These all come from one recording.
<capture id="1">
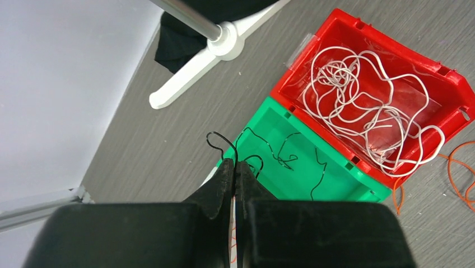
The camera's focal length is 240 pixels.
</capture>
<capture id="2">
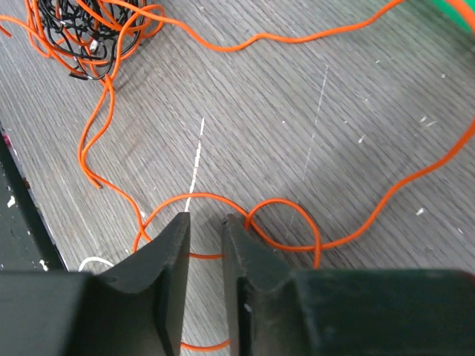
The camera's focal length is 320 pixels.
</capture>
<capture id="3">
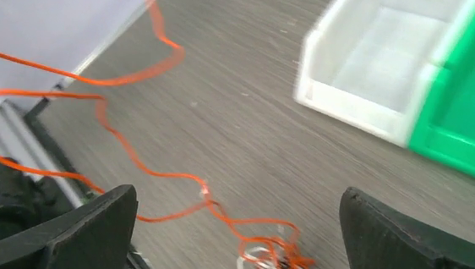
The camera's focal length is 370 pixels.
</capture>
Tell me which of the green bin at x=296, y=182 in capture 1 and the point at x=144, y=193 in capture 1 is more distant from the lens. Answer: the point at x=144, y=193 in capture 1
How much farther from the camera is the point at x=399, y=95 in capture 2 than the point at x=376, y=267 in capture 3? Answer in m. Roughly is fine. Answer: 0.02 meters
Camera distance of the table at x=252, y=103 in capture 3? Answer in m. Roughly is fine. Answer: ~0.44 meters
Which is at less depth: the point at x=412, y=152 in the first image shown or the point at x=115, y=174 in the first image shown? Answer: the point at x=412, y=152 in the first image shown
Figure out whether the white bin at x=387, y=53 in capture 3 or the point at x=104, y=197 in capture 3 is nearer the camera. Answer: the point at x=104, y=197 in capture 3
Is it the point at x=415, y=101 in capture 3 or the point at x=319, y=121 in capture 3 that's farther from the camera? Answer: the point at x=319, y=121 in capture 3
